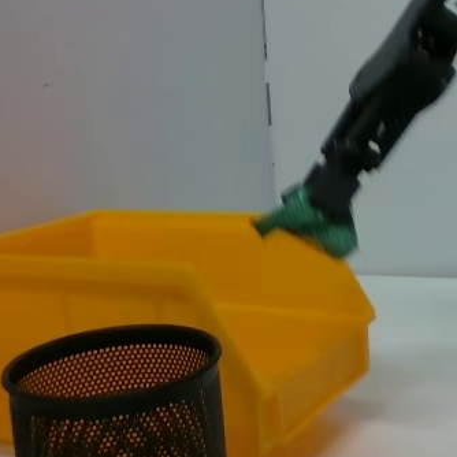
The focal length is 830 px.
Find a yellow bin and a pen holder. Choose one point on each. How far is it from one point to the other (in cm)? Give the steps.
Yellow bin: pixel (288, 311), depth ≈ 52.1 cm
Pen holder: pixel (118, 407), depth ≈ 28.5 cm
Offset in the image plane ≈ 5.6 cm
Depth offset = 52.1 - 28.5 = 23.6 cm
Total distance = √(offset in the image plane² + depth offset²) = √(5.6² + 23.6²) = 24.3 cm
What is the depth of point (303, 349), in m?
0.516
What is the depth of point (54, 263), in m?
0.436
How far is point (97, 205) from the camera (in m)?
0.619
